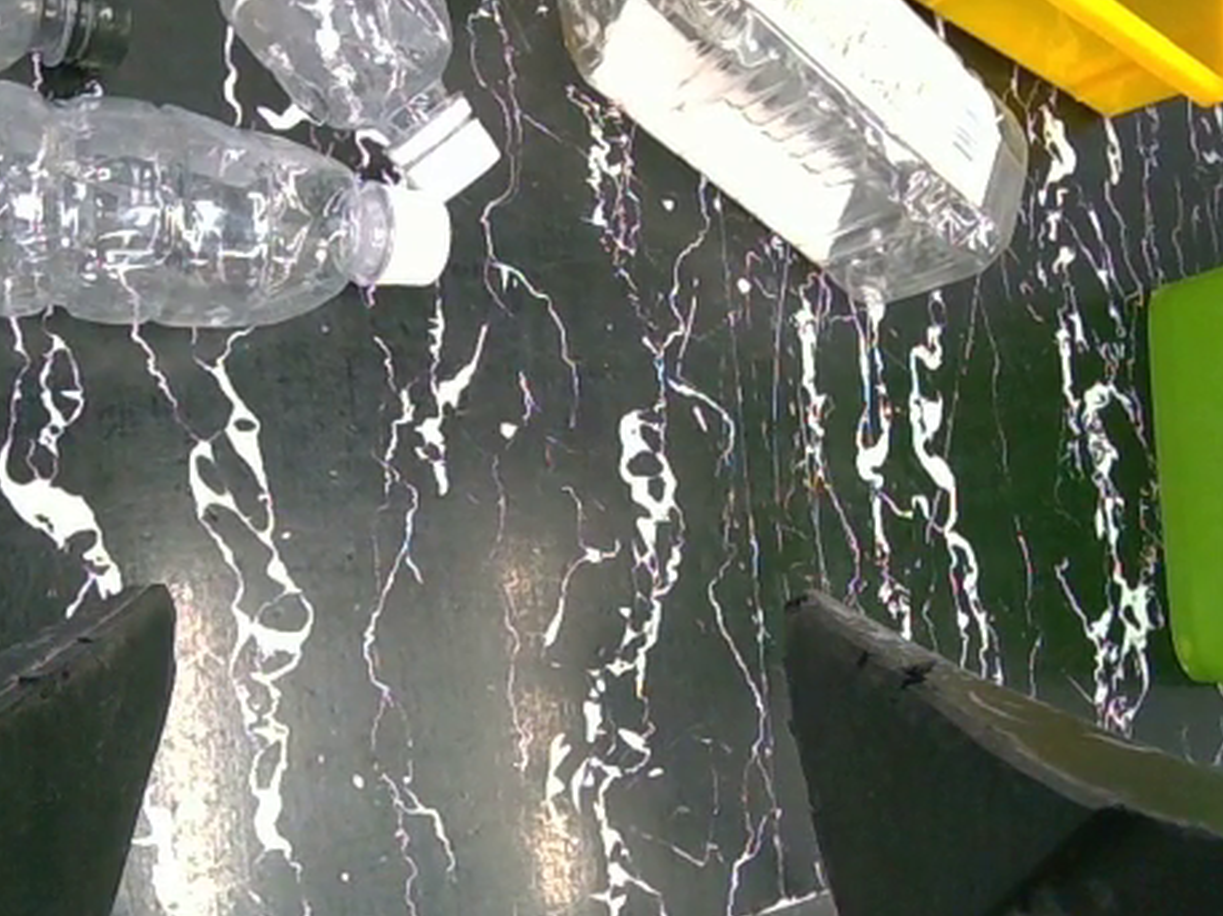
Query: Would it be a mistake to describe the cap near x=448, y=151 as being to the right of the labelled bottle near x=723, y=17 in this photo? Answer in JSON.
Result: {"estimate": "yes"}
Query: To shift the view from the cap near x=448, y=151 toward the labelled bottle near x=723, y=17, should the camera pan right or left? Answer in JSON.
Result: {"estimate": "right"}
